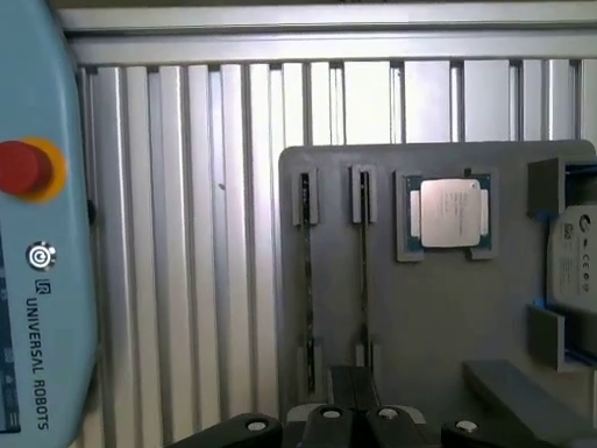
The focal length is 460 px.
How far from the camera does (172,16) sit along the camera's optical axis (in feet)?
0.998

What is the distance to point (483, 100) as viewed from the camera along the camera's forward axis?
0.302 meters

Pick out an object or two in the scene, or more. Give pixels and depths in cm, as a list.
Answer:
- ram (364, 283): 29.5 cm
- ribbed aluminium worktop (175, 248): 31.0 cm

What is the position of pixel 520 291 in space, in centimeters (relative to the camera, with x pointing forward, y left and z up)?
(29.5, -14.7, -4.5)

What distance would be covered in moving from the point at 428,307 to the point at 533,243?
8.1cm

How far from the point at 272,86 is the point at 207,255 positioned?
0.396ft

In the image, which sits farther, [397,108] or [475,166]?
[397,108]

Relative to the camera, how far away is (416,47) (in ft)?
0.994

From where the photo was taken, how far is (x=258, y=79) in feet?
1.007

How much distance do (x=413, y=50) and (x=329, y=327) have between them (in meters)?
0.191

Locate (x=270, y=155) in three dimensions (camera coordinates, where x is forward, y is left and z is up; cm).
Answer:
(30.7, 1.8, 4.5)

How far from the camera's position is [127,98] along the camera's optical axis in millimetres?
311

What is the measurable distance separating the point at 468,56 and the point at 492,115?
4.2 cm

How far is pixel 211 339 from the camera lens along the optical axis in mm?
310

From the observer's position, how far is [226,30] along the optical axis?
0.307 metres

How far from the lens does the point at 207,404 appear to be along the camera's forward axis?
1.017 feet

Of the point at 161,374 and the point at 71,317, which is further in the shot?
the point at 161,374
